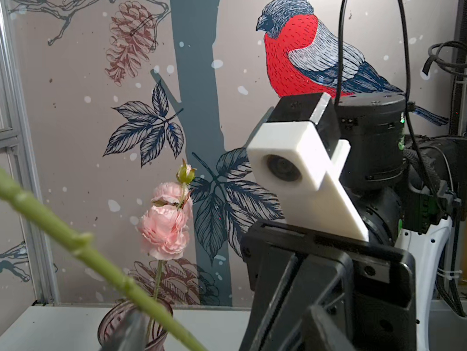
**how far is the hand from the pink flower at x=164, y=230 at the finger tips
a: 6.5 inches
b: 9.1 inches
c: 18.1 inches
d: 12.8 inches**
d

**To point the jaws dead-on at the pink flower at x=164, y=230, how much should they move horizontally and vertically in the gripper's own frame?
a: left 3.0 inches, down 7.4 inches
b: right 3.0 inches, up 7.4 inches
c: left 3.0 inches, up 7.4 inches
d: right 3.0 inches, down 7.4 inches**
a

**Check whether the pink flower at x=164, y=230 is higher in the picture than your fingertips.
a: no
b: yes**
b

